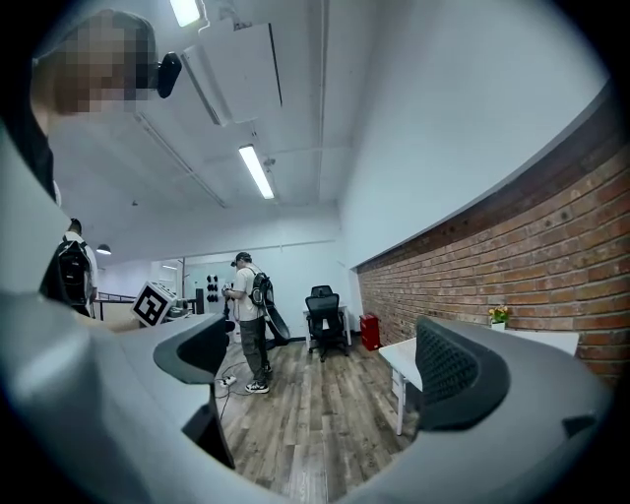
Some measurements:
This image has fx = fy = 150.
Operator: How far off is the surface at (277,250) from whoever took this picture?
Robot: Roughly 3.43 m from the viewpoint.
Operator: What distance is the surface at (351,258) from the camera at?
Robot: The surface at (351,258) sits about 2.87 m away.
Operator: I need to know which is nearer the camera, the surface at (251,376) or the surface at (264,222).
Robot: The surface at (251,376) is the nearer one.
